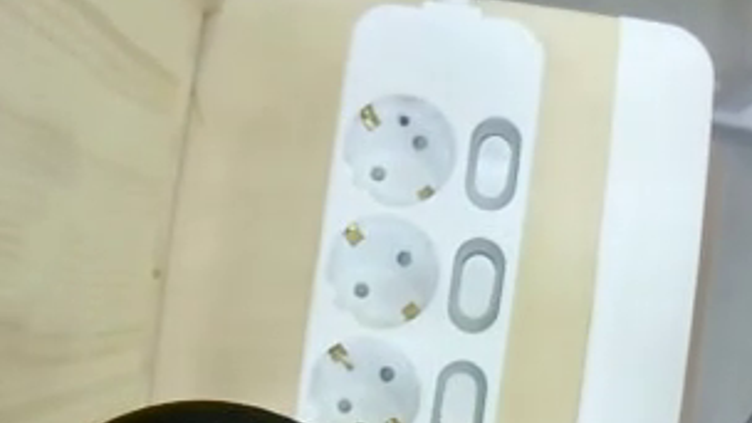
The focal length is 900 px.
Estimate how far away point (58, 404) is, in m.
0.25
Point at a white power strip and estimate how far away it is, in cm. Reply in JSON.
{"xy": [426, 186], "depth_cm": 30.3}
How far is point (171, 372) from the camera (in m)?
0.35
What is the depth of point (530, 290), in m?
0.34
